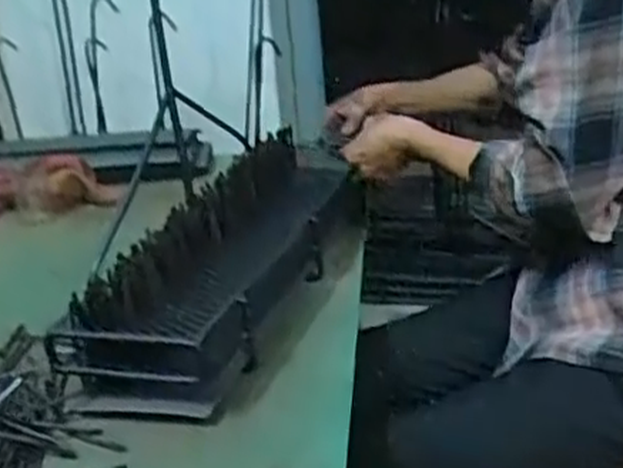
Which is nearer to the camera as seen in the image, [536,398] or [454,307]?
[536,398]

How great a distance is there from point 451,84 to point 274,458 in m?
0.698

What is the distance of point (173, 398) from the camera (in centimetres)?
73.9

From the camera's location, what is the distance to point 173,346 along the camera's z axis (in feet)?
2.366

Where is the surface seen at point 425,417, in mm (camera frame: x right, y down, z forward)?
(118, 190, 880)

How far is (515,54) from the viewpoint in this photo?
3.600 feet

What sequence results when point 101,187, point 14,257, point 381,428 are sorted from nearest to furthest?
point 381,428 < point 14,257 < point 101,187

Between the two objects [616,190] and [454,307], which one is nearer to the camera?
[616,190]

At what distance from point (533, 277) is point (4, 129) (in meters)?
1.603

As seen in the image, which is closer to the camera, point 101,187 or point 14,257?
point 14,257

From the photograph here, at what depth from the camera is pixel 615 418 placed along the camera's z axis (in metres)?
0.796

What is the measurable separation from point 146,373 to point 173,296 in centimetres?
9.4

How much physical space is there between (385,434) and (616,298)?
0.280m

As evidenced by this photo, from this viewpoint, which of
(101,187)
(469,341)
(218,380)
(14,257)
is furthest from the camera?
(101,187)

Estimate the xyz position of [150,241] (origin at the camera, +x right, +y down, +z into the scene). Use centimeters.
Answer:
(-16.2, 0.8, 86.7)

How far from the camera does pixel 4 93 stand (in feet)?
6.900

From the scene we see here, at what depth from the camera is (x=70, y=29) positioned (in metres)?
1.997

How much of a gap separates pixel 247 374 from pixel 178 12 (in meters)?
1.364

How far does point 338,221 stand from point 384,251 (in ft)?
0.317

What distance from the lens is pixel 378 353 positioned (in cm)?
102.0

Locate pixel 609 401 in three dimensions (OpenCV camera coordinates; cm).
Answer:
(27.9, 15.7, 78.8)

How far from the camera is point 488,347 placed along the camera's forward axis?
3.337ft

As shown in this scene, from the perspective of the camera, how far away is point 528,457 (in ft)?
2.816
